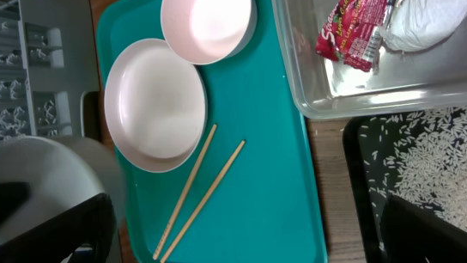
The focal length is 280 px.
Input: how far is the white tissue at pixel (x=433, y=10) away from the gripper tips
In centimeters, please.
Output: 23
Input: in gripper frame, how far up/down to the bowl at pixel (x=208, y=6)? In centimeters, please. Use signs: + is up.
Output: 4
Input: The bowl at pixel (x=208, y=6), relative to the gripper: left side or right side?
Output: left
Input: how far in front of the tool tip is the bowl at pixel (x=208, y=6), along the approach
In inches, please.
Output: 12
